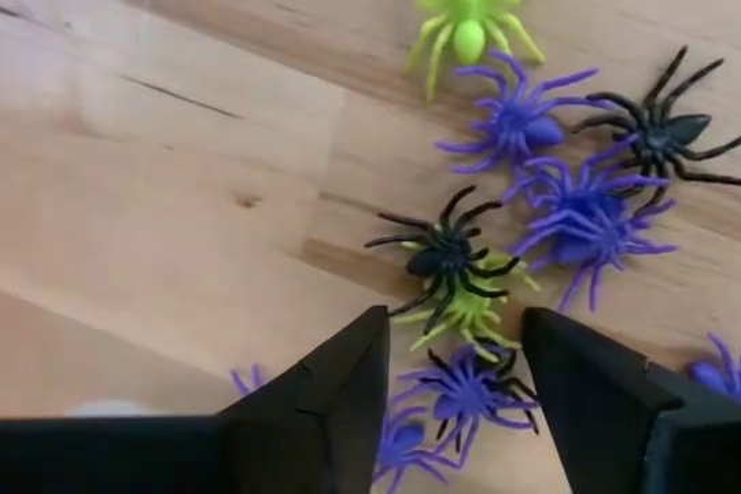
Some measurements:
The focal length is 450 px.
1. If the photo is cropped starting at the lower edge, would the lime green spider @ column 465, row 19 be removed before the black spider @ column 667, row 135?
a) yes
b) no
b
2. Would the right arm have the shorter reach to the purple spider @ column 520, row 129, if arms stood at the photo's left and right edges?
a) yes
b) no
a
3. Leave the leftmost of the two items and take the other. Which one gets taken, the black spider @ column 667, row 135 or the purple spider @ column 520, row 129?
a) the black spider
b) the purple spider
a
4. Which side of the black spider @ column 667, row 135 do I nudge, right or left, so it ends up closer to the middle of the image?
a) left
b) right
b
